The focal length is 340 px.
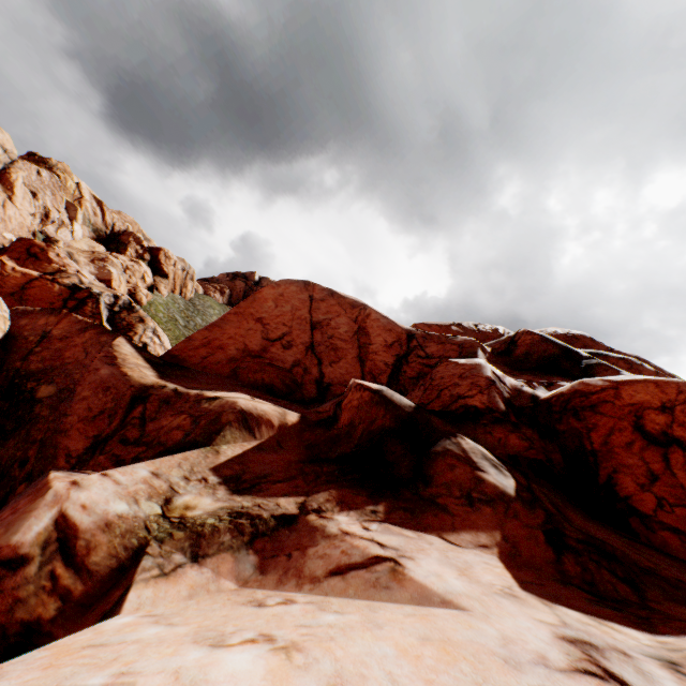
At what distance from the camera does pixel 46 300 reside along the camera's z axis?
19.9m

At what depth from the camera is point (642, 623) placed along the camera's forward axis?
17.1 ft

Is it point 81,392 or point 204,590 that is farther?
point 81,392

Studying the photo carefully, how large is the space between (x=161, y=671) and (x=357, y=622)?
2.41 m

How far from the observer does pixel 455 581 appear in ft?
18.5

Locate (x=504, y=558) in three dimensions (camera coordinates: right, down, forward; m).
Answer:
(3.37, 4.51, 7.16)

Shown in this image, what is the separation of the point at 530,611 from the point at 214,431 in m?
9.12

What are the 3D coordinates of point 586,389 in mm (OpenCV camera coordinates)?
(8615, 1647, 12117)

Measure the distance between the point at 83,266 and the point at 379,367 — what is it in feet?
104

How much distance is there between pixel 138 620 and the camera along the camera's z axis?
4543 mm

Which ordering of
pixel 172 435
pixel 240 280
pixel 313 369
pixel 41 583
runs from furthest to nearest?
pixel 240 280 → pixel 313 369 → pixel 172 435 → pixel 41 583

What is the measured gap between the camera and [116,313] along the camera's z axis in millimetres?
22797

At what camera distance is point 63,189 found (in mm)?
39312

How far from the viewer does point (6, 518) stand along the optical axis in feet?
20.4

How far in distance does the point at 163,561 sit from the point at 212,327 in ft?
63.5

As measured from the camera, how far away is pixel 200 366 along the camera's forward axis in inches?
880

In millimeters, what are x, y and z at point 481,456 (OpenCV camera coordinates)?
(4363, 3554, 10781)

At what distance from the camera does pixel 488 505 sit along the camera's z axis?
8.80 meters

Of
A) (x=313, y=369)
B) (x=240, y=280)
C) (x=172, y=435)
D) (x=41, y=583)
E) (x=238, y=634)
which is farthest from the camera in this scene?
(x=240, y=280)

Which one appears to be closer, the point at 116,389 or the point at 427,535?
the point at 427,535

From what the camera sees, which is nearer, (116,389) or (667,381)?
(667,381)

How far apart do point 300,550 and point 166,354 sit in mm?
18793

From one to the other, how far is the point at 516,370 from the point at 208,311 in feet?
164
